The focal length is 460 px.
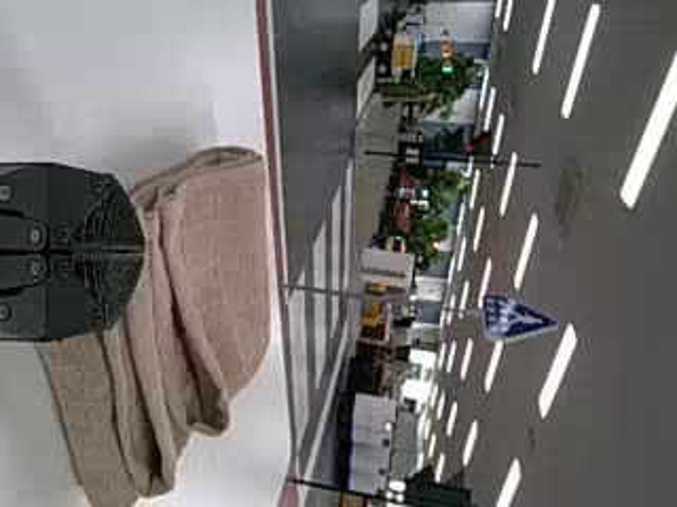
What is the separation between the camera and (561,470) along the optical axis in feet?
15.488

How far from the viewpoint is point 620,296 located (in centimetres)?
397.2

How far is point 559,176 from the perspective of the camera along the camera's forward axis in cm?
602.6

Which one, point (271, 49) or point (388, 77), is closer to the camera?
point (271, 49)

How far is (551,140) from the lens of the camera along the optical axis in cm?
665.9

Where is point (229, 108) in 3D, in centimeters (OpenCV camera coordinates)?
(-10.3, -13.6, 42.1)

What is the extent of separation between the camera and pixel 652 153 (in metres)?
3.701

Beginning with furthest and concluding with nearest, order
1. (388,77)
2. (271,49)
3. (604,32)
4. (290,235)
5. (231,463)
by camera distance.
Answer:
(388,77), (604,32), (290,235), (271,49), (231,463)

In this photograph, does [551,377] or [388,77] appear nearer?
[551,377]

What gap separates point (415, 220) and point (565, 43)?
235.43 inches

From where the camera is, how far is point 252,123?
471 mm

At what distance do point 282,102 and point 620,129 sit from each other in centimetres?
316.7

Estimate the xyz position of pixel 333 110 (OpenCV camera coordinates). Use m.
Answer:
(-0.070, -1.573, 5.056)

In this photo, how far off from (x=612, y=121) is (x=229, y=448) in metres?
5.141

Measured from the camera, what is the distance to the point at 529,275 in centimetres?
681.7

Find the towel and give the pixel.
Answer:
[216,254]

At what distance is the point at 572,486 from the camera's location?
446.0 centimetres

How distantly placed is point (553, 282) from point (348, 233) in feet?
9.240
